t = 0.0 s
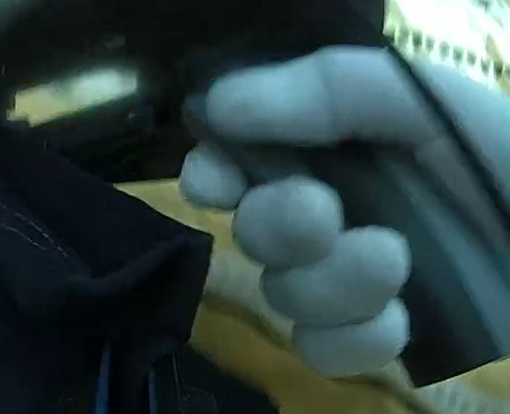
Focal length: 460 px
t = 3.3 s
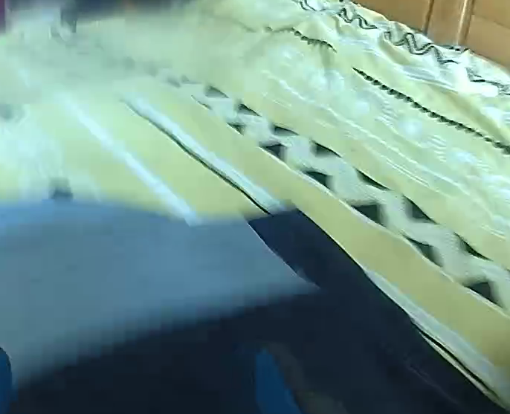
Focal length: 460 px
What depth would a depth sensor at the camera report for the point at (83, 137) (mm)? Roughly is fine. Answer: 508 mm
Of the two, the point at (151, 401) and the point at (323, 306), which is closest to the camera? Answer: the point at (151, 401)
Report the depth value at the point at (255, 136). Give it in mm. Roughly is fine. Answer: 592 mm
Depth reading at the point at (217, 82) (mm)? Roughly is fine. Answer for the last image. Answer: 776 mm
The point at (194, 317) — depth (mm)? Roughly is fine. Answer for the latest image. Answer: 269 mm
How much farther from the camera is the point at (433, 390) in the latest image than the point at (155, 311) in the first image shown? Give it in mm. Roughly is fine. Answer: 140 mm
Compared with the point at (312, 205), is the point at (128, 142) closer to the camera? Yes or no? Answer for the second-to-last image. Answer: no
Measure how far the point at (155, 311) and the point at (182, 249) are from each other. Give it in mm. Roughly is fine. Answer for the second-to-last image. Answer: 18 mm
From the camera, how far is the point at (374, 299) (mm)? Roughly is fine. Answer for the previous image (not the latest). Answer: 109 mm
